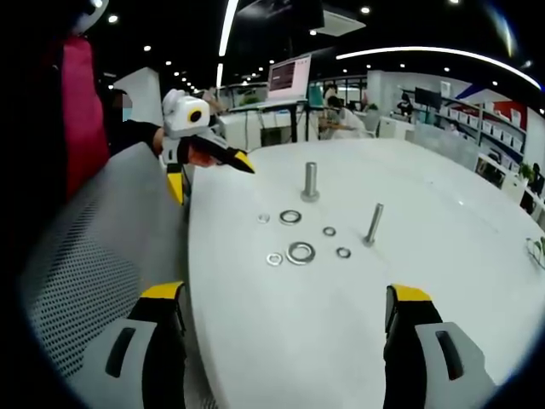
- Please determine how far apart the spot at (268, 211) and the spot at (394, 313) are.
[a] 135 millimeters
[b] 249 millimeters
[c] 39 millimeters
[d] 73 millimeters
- b
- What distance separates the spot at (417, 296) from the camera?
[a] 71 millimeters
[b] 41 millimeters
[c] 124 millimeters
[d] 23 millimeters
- a
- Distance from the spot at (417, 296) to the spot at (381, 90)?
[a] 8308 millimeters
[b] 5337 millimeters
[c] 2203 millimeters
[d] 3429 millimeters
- b
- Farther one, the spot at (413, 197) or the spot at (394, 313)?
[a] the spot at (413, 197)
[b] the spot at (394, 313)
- a
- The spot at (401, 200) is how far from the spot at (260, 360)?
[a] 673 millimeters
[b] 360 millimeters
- b
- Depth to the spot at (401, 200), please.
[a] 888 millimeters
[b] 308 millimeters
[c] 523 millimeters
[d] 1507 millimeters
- b
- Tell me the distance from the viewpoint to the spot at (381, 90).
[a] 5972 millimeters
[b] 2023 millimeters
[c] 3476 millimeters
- c
